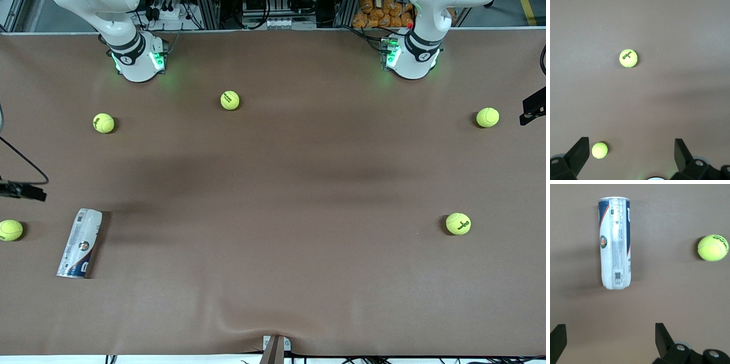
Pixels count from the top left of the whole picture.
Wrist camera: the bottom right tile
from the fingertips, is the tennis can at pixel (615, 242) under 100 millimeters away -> no
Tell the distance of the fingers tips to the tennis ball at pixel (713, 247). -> approximately 324 millimeters
